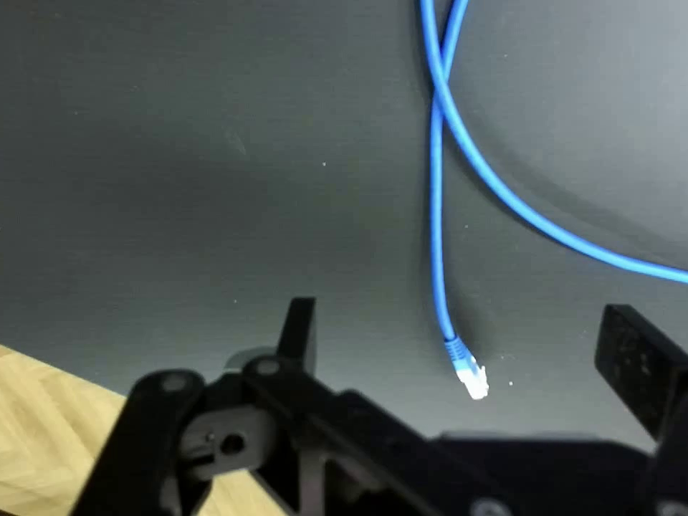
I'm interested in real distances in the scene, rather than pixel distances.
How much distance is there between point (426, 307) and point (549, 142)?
105 millimetres

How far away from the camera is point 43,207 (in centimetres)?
27.9

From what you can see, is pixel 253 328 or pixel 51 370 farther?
pixel 51 370

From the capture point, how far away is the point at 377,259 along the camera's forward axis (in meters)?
0.275

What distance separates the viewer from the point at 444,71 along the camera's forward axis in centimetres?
22.6

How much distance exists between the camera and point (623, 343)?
143mm

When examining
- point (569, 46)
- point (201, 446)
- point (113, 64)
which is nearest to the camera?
point (201, 446)

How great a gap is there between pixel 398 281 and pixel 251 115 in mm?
111

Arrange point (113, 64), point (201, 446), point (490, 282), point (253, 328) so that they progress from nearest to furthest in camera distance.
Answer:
point (201, 446)
point (113, 64)
point (490, 282)
point (253, 328)

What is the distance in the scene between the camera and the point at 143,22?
9.23 inches

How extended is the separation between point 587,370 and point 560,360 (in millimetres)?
17

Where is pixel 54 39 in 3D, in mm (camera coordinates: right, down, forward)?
(-129, -98, 241)

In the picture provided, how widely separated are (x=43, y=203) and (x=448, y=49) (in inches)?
8.50

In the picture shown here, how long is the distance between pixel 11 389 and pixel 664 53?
5.282 feet

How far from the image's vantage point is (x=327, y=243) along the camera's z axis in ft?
0.896

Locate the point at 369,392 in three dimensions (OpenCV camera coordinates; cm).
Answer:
(1.5, 8.1, 31.4)

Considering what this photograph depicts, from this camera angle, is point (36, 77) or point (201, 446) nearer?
point (201, 446)

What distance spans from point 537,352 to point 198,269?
19.3 cm

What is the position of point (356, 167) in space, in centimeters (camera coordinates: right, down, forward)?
(0.6, -4.4, 25.4)

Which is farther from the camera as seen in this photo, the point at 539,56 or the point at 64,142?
the point at 64,142

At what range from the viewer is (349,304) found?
28.8 cm

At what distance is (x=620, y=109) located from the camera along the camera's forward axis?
0.232 m

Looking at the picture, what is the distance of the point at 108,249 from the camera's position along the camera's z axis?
287mm
